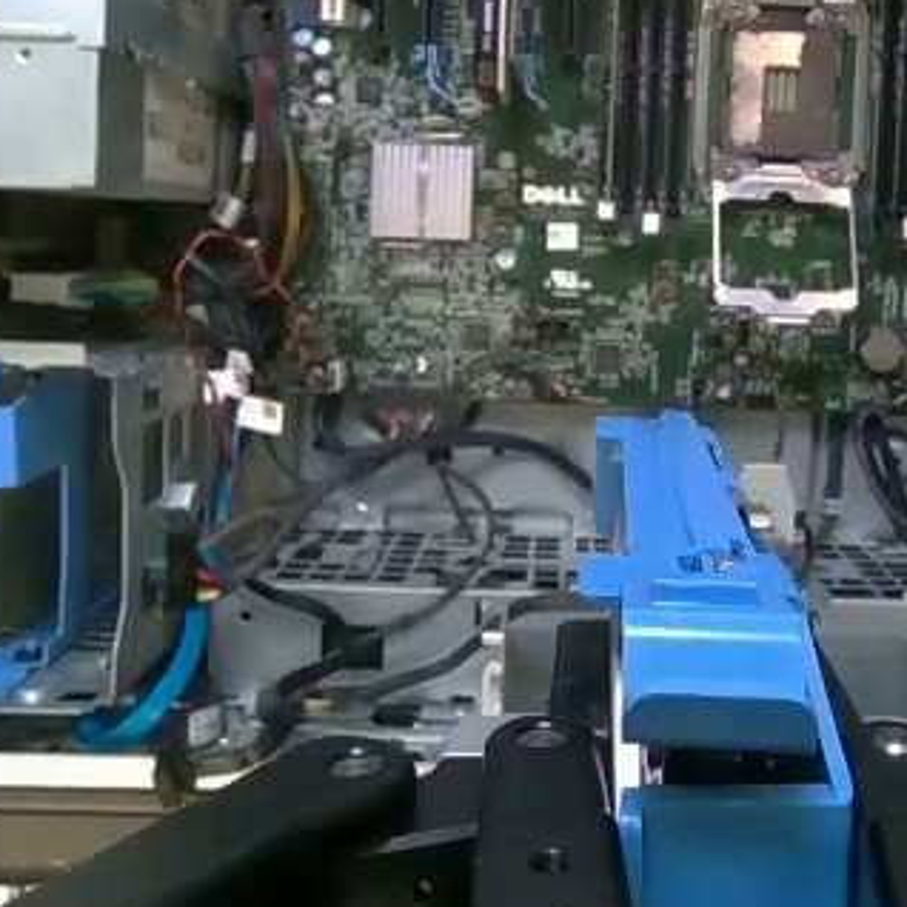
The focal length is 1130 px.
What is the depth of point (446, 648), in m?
0.437
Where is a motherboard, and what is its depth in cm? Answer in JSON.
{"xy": [631, 61], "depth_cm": 50.5}
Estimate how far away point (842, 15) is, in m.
0.506
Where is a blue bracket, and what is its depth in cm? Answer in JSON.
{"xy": [720, 654], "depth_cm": 11.8}
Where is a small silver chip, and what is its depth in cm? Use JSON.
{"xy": [420, 198], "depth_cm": 50.1}
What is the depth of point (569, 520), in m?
0.532
